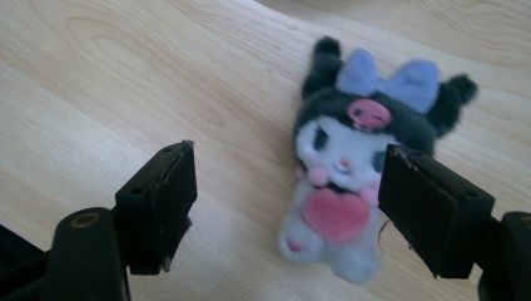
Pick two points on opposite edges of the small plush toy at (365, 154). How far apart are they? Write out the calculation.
Physical span ~ 10.7 cm
Opposite edges: (328, 262), (393, 74)
Apparent span = sqrt((393 - 328)**2 + (262 - 74)**2) = 199 px
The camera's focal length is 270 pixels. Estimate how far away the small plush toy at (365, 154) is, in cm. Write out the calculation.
Depth = focal length * physical span / apparent span = 270 * 10.7 / 199 = 14.5 cm
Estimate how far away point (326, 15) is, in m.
0.179
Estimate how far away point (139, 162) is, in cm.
18.0
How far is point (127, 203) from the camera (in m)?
0.066
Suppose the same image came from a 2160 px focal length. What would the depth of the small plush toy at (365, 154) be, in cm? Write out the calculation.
Depth = focal length * physical span / apparent span = 2160 * 10.7 / 199 = 116.1 cm
